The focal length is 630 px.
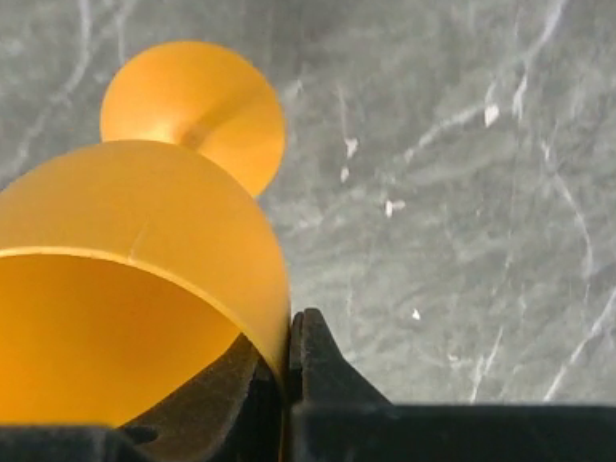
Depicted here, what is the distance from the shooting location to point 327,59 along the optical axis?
339 millimetres

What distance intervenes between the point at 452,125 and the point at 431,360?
0.463 feet

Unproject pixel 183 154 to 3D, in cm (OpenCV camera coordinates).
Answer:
(-2.9, -1.8, 14.9)

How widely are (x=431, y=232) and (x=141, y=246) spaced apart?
271mm

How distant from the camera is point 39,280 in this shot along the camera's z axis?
0.523 feet

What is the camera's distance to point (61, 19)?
342mm

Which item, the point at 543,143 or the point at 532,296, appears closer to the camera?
the point at 543,143

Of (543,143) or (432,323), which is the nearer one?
(543,143)

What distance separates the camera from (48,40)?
1.135ft

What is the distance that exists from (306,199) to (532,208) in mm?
127

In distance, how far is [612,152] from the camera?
341mm

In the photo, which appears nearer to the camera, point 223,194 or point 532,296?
point 223,194

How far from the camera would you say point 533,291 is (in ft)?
1.20

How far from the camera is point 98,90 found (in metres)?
0.35

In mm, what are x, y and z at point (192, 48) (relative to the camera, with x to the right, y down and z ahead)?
(-44, -69, 241)

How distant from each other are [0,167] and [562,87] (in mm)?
318

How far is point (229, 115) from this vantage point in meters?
0.25

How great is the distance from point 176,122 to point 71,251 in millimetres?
152

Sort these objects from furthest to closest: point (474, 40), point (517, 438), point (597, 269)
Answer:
point (597, 269), point (474, 40), point (517, 438)

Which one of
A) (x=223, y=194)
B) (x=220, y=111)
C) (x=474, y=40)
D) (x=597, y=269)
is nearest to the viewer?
(x=223, y=194)

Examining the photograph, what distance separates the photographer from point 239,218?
0.14 m

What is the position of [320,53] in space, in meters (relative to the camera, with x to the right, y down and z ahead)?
(0.007, -0.095, 0.338)

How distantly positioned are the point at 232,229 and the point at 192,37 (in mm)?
236
